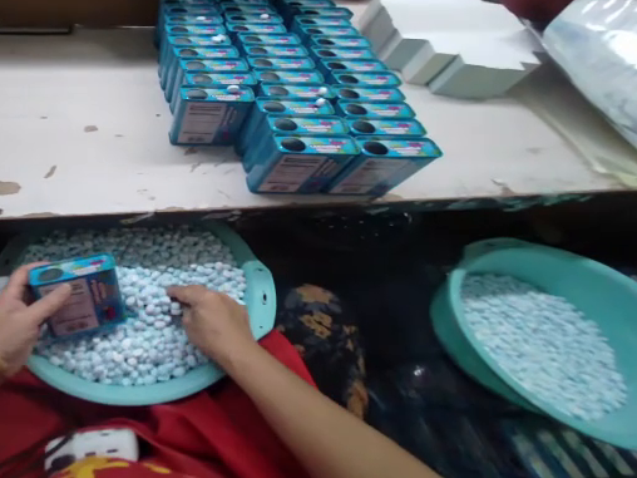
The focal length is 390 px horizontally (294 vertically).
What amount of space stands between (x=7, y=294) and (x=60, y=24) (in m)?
0.57

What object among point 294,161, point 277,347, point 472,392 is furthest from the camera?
point 472,392

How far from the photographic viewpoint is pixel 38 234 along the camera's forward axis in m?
0.42

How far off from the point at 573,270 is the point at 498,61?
43.8cm

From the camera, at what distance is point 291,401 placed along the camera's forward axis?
14.09 inches

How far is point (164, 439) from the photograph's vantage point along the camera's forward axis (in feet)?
1.16

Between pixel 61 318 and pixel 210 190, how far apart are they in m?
0.23

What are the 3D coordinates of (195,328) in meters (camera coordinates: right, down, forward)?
(-0.117, 0.119, 0.406)

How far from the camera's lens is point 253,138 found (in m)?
0.43

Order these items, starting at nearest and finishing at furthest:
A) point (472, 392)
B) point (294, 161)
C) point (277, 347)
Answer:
point (294, 161), point (277, 347), point (472, 392)

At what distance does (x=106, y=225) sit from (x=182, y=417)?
0.886 feet

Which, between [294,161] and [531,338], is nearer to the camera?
[294,161]

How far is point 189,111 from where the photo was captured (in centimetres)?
38.5

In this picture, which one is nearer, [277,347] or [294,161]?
[294,161]

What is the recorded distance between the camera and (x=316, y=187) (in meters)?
0.47

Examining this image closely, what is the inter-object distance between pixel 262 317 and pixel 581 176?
1.548 ft

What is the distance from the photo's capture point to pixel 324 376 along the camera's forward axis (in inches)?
18.13

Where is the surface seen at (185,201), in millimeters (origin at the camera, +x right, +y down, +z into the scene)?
(-132, -48, 409)

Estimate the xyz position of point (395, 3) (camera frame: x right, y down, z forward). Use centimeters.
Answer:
(13.9, -52.4, 68.6)

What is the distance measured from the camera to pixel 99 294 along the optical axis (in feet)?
1.15

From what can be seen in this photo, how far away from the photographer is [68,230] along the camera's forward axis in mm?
434

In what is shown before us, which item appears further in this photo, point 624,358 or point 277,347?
point 624,358

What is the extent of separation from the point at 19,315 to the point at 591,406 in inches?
30.24
